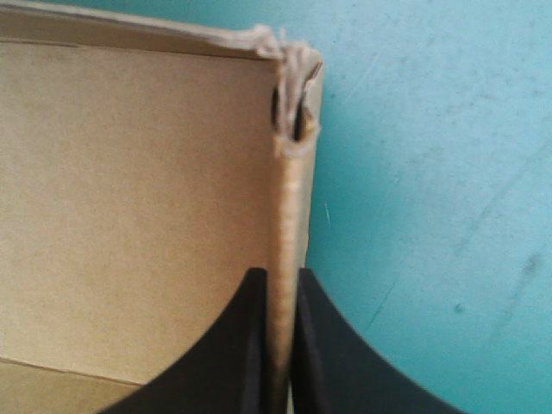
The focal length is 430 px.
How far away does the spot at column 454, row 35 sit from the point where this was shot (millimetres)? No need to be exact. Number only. 186
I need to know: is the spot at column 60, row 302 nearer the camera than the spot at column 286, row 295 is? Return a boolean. False
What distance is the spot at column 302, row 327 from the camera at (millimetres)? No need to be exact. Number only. 89
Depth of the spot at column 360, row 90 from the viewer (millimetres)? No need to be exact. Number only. 195
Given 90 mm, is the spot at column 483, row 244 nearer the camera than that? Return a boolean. False
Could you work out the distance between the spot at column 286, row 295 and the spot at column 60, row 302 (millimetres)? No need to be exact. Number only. 174
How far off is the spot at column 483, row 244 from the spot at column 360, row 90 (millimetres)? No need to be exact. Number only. 91
